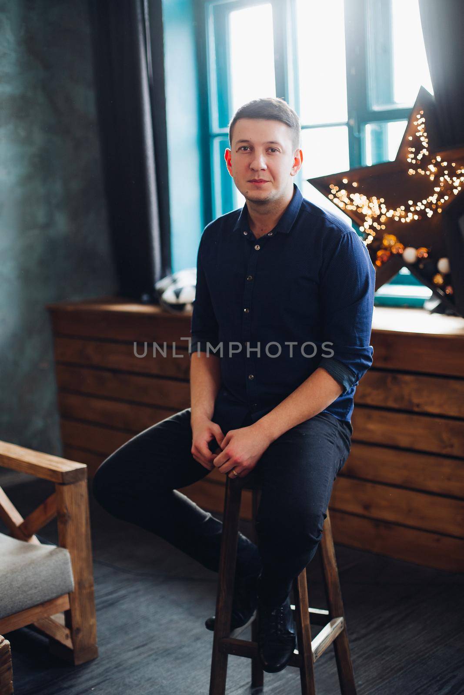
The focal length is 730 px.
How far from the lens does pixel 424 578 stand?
98.3 inches

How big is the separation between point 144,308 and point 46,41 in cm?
136

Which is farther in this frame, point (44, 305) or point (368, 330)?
point (44, 305)

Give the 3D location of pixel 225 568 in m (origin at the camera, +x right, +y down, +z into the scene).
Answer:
(-0.02, 0.52, 1.70)

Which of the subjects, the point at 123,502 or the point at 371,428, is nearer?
the point at 123,502

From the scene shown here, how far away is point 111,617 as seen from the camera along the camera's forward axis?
7.63ft

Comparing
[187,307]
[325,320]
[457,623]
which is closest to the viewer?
[325,320]

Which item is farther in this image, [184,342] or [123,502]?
[184,342]

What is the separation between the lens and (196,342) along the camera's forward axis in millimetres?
2016

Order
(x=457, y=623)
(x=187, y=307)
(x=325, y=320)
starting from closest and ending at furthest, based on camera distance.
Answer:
(x=325, y=320), (x=457, y=623), (x=187, y=307)

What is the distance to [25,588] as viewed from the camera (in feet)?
6.13

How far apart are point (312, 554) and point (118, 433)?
207cm

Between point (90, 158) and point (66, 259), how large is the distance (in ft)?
1.73

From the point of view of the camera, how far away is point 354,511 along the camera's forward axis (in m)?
2.73

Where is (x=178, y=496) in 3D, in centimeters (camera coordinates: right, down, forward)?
(-14, 37, 183)

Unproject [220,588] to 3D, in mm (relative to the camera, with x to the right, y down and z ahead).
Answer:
(-27, 563, 1704)

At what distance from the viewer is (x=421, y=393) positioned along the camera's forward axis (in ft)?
8.14

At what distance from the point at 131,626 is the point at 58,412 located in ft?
5.50

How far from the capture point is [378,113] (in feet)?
9.95

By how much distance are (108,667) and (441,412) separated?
1312 mm

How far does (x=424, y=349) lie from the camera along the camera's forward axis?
96.2 inches

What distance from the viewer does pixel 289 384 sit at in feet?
5.81

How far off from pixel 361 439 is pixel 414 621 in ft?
2.21
